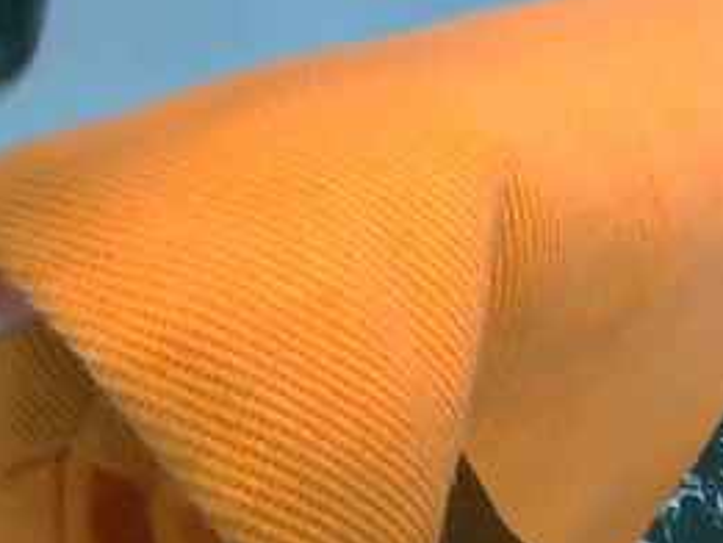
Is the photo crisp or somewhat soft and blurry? Somewhat soft and blurry
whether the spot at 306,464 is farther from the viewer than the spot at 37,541 no
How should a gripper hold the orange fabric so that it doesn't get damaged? Pinch a fold gently, without yanking
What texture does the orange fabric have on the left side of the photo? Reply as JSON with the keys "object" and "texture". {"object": "orange fabric", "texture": "ribbed"}
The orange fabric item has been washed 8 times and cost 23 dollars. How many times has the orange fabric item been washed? 8 times
